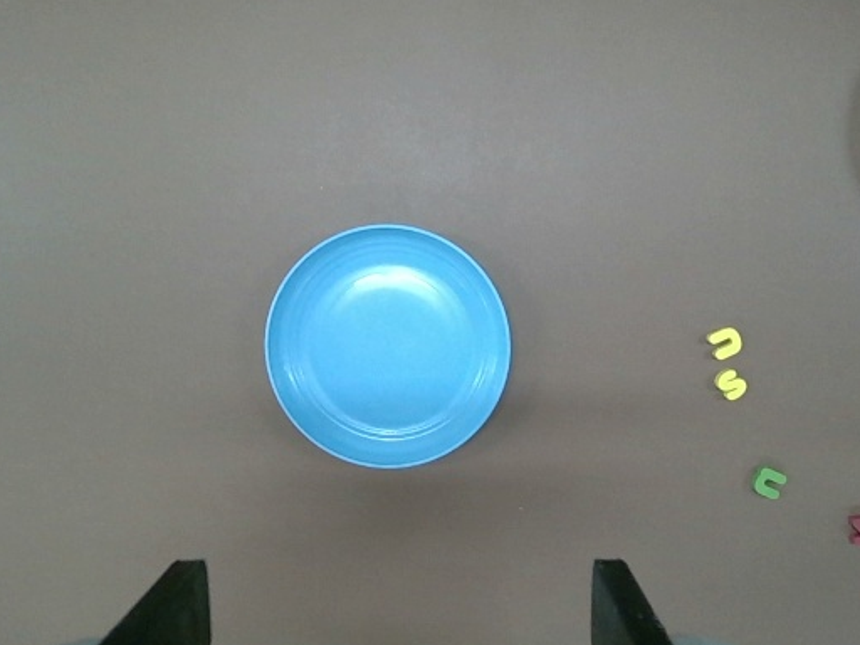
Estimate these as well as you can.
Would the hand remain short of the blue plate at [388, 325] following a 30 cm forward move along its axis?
Yes
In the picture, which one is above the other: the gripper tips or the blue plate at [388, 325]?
The blue plate at [388, 325]
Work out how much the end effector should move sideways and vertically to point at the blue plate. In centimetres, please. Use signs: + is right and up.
-3.6, +3.2
